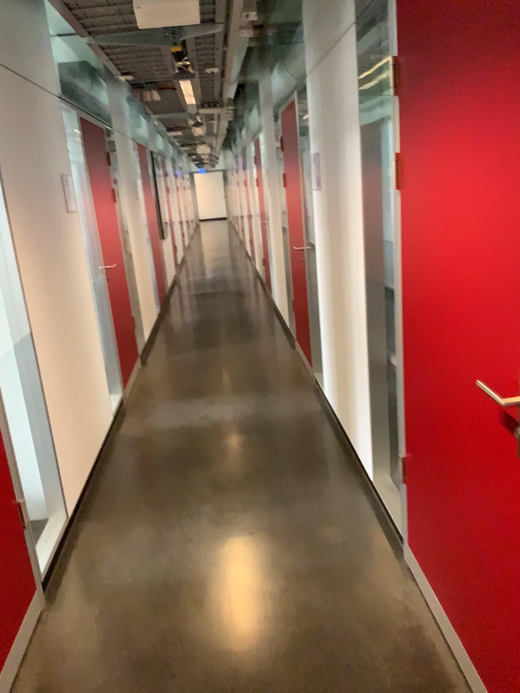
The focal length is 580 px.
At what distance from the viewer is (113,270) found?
4445mm

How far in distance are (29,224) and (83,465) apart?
1314 millimetres

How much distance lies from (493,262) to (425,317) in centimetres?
53

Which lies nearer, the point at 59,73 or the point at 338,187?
the point at 338,187

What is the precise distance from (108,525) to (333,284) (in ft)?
5.55

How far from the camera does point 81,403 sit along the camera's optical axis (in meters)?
3.17

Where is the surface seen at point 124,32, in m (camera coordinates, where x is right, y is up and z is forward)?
(-0.64, 1.46, 2.75)

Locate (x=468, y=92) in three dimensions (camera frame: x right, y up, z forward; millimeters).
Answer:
(508, 598, 1399)

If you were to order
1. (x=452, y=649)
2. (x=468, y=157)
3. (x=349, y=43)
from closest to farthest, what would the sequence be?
(x=468, y=157), (x=452, y=649), (x=349, y=43)

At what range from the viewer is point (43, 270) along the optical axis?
2713 mm

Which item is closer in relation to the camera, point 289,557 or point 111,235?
point 289,557

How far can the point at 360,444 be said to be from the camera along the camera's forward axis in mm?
3201

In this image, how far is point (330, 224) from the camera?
2982 mm

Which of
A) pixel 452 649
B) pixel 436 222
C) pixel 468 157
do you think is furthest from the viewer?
pixel 452 649

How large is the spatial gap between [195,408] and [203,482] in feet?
3.82

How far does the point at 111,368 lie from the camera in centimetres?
421

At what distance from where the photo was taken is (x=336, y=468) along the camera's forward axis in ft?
10.6

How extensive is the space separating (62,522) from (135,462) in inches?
34.4

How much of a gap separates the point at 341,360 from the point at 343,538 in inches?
40.5

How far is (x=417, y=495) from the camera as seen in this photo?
7.12 ft

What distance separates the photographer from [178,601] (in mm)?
2295

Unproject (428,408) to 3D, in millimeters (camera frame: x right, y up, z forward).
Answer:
(574, -237, 1963)
